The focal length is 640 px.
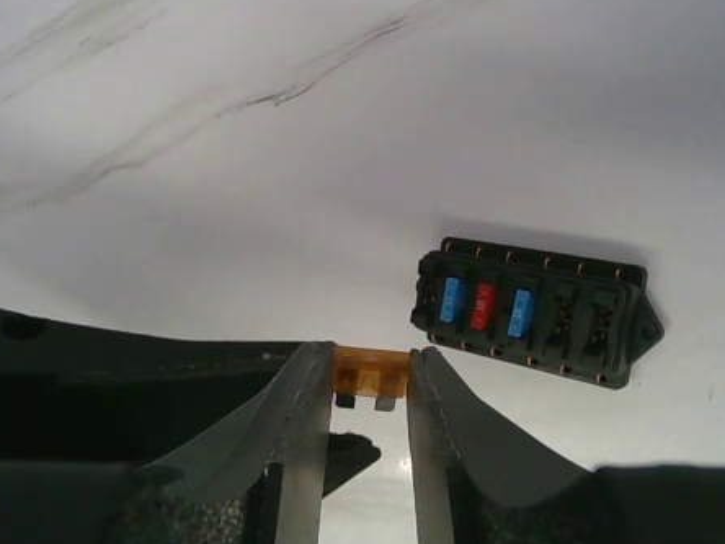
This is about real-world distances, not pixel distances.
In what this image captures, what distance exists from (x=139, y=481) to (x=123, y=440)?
0.138 metres

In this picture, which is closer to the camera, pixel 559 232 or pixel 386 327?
pixel 559 232

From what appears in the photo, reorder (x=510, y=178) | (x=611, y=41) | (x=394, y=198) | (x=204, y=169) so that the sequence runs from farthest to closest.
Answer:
(x=204, y=169) > (x=394, y=198) > (x=510, y=178) > (x=611, y=41)

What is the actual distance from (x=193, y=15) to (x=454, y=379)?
0.385m

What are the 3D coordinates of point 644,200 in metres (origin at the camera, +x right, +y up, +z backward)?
(0.118, 0.030, -0.264)

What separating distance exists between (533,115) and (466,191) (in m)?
0.047

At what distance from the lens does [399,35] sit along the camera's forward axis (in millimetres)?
334

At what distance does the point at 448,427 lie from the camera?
0.304 feet

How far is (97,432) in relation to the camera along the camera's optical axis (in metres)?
0.163

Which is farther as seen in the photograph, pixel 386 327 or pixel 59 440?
pixel 386 327

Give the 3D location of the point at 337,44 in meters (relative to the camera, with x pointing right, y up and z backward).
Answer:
(-0.014, 0.126, -0.358)

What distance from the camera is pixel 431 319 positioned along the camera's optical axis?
0.288 m

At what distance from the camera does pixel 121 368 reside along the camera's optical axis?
0.152 m

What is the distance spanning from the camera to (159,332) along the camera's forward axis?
0.446 m

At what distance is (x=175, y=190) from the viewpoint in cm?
43.6

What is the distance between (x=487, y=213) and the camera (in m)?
0.305

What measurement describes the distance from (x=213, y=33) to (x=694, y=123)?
0.973 ft

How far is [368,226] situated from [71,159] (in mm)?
293

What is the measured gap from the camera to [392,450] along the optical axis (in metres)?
0.334

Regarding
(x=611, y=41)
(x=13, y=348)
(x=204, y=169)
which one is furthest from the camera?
(x=204, y=169)

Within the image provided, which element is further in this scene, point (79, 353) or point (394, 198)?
point (394, 198)

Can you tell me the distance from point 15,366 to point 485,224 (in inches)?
8.45

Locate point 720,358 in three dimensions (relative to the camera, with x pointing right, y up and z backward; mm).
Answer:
(142, -34, -247)
